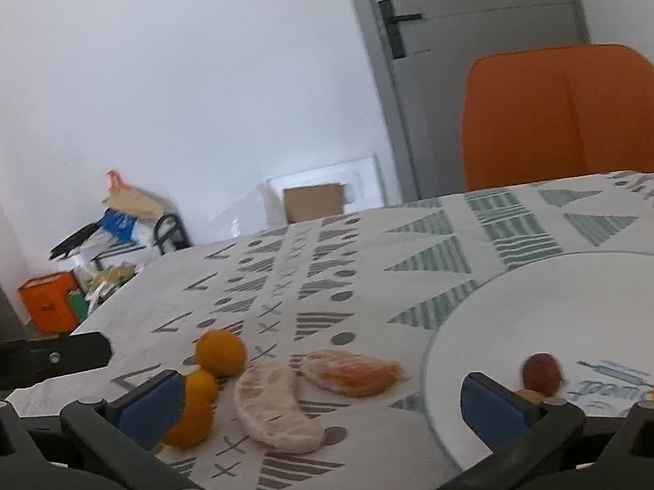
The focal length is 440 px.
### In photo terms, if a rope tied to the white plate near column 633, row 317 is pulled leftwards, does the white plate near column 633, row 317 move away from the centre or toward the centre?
toward the centre

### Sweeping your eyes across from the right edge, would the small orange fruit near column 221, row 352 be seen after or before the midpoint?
after

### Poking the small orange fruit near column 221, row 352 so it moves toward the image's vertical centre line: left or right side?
left

